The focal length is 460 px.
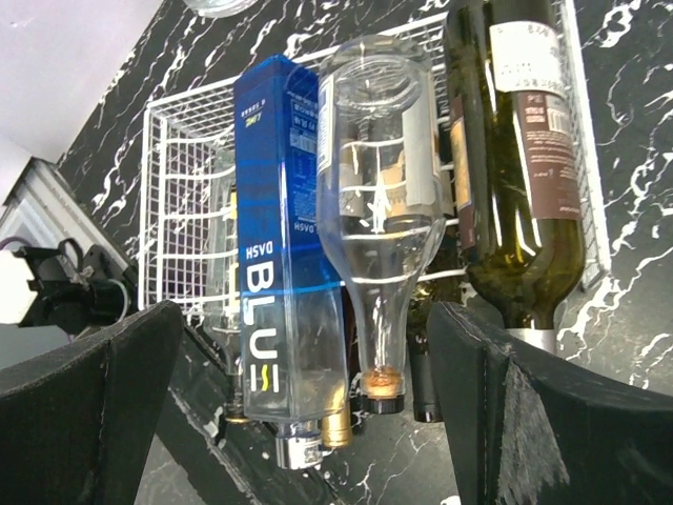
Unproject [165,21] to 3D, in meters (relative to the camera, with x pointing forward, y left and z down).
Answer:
(0.671, 0.254, -0.343)

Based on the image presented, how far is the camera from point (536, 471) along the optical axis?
78 millimetres

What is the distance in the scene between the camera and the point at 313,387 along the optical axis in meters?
0.323

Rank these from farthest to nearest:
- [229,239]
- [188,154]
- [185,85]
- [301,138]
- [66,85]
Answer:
[66,85]
[185,85]
[188,154]
[229,239]
[301,138]

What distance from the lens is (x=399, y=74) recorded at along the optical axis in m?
0.311

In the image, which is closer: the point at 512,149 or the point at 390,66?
the point at 512,149

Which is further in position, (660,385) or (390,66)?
(660,385)

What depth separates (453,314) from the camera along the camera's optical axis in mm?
128

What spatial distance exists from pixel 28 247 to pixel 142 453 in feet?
1.599

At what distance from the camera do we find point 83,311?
1.701ft

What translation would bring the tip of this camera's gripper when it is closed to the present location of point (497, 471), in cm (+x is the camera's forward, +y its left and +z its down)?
(-5.4, -4.4, 2.7)

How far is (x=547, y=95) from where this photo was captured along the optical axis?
0.900 ft

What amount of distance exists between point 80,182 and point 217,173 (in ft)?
1.064

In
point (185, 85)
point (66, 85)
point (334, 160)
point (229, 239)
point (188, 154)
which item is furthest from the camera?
point (66, 85)

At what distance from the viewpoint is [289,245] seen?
0.328m

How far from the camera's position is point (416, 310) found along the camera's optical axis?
391 millimetres

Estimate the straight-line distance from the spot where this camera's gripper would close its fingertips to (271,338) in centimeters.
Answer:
18.3

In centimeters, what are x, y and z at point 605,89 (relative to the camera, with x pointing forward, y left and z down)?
(42.5, -24.9, -15.1)

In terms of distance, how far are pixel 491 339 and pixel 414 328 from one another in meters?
0.293

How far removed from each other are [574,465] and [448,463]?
15.70 inches

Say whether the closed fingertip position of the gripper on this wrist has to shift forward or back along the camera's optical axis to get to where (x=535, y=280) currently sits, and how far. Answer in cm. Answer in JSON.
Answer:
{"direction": "forward", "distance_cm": 12.0}

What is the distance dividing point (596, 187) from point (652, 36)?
247 mm

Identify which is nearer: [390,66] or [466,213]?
[466,213]

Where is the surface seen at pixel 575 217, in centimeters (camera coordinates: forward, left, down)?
(26.7, -13.9, -2.1)

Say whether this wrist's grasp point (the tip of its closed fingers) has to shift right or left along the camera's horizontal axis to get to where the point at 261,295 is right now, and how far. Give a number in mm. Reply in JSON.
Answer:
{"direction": "left", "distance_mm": 45}

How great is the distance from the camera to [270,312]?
1.074ft

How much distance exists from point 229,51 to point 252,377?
46.4 cm
